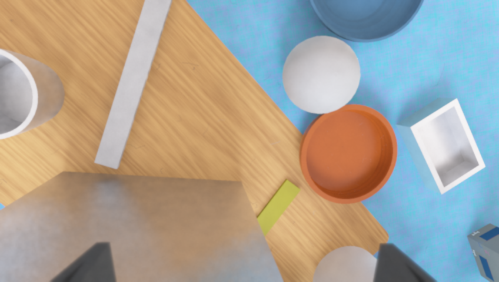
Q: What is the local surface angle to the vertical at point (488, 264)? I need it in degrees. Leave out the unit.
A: 0
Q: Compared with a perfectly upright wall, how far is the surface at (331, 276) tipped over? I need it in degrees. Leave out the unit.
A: 2
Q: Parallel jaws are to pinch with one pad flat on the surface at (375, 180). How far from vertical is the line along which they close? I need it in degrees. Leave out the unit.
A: 82
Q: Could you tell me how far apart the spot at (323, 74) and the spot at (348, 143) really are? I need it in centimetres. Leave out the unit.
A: 10.4
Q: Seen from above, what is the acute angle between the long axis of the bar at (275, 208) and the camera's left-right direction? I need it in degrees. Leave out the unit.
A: 53
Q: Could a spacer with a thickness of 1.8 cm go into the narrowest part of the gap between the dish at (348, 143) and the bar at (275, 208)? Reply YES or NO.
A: NO
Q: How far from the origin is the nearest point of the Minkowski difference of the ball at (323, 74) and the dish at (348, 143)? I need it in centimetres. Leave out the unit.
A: 0.3
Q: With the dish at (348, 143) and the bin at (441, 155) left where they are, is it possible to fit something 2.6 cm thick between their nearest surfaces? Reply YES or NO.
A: NO
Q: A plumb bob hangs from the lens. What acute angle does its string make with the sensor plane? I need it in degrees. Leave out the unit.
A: 77
